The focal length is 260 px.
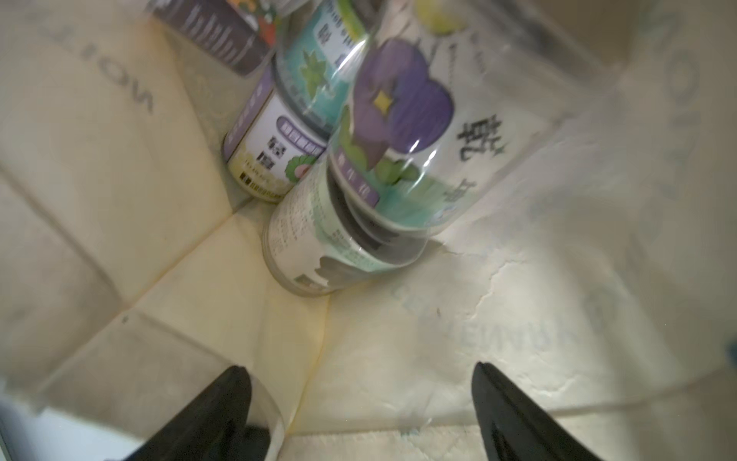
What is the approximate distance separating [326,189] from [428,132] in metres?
0.060

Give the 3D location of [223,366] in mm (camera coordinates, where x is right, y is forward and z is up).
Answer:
(-68, 127, -63)

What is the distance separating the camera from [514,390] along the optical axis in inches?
3.01

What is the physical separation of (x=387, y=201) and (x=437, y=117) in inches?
1.51

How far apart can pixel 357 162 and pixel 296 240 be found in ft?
0.223

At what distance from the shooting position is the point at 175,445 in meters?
0.060

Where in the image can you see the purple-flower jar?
(398, 131)

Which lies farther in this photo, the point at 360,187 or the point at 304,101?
the point at 304,101

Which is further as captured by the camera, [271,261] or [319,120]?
[271,261]

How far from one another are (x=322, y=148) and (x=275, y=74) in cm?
4.6

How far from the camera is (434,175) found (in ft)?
0.334

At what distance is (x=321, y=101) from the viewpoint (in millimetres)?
147

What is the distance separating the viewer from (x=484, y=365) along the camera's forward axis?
90 mm

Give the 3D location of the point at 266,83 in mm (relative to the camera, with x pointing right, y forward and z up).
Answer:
(-57, 155, 82)

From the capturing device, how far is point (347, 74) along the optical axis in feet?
0.448

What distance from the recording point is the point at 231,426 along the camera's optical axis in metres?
0.083

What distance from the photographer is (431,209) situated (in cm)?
11.4
